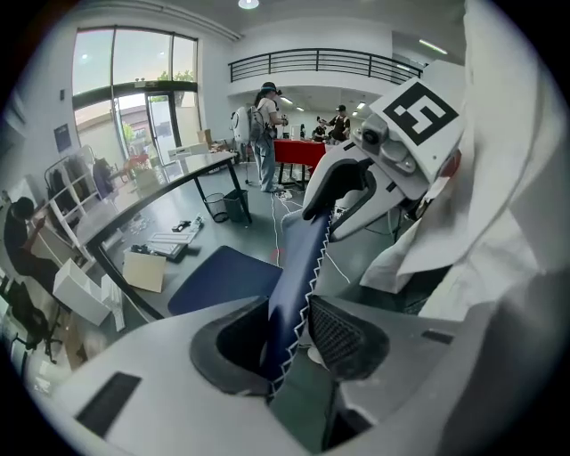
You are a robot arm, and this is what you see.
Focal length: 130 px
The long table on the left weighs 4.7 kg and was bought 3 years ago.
I want to know how far the spot at pixel (216, 185) is from the camera. In metres, please. I'd estimate 2.43 m.
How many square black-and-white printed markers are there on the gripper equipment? There is one square black-and-white marker.
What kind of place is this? It is a large, high-ceilinged indoor room with tall windows and an upper balcony.
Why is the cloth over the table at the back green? It isn't green; it's red.
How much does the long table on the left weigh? 4.7 kg
Quick check: how far is the spot at pixel (314, 182) from the spot at pixel (330, 111) in metres? Just about 6.99 m.
Find the distance between the spot at pixel (169, 187) and the camera. In metres, please. Its depth is about 0.54 m.
